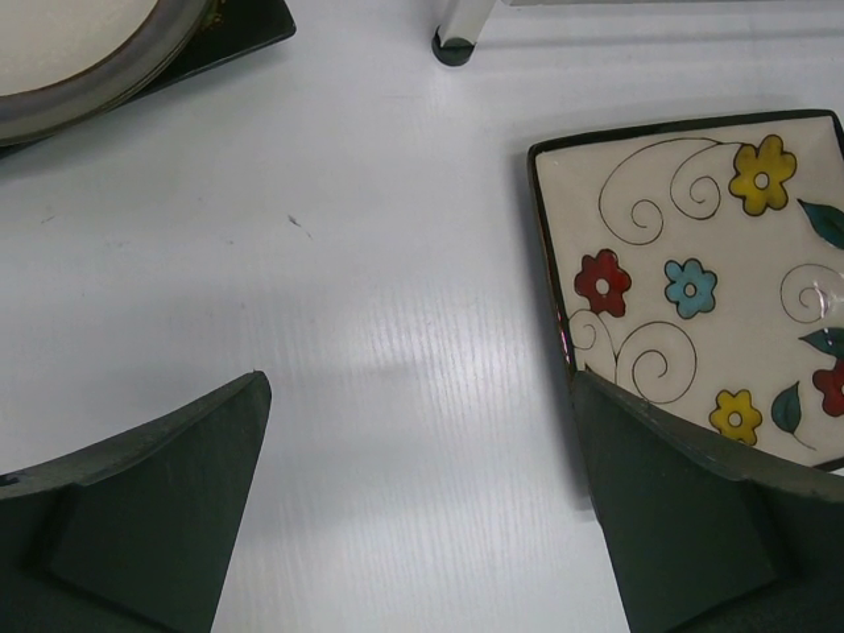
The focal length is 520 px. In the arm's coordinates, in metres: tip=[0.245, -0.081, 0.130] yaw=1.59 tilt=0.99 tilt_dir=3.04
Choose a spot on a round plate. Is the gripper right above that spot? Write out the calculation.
Round plate: at (33, 112)
Going straight down, the gripper lands at: (380, 378)
Error right in the image ≈ -0.148 m
Error up in the image ≈ 0.109 m
Image right, in the arm's axes = (cos(yaw), sin(yaw)) = (cos(1.59), sin(1.59)) = (-0.019, 1.000)
Image up, in the arm's axes = (-sin(yaw), cos(yaw)) = (-1.000, -0.019)
Move = error right × image right + error up × image up = -0.148 × (-0.019, 1.000) + 0.109 × (-1.000, -0.019) = (-0.106, -0.150) m
Goal = tip + move = (0.245, -0.081) + (-0.106, -0.150) = (0.139, -0.231) m
Length of the move = √((-0.106)² + (-0.150)²) = 0.184 m
Lined up (within 0.02 m)? 0.184 ≥ 0.02, so no
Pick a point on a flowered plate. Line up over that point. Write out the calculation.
Flowered plate: at (693, 234)
Going straight down, the gripper lands at: (380, 378)
Error right in the image ≈ 0.180 m
Error up in the image ≈ 0.085 m
Image right, in the arm's axes = (cos(yaw), sin(yaw)) = (cos(1.59), sin(1.59)) = (-0.019, 1.000)
Image up, in the arm's axes = (-sin(yaw), cos(yaw)) = (-1.000, -0.019)
Move = error right × image right + error up × image up = 0.180 × (-0.019, 1.000) + 0.085 × (-1.000, -0.019) = (-0.088, 0.178) m
Goal = tip + move = (0.245, -0.081) + (-0.088, 0.178) = (0.157, 0.097) m
Length of the move = √((-0.088)² + 0.178²) = 0.199 m
Already lined up (within 0.02 m)? 0.199 ≥ 0.02, so no
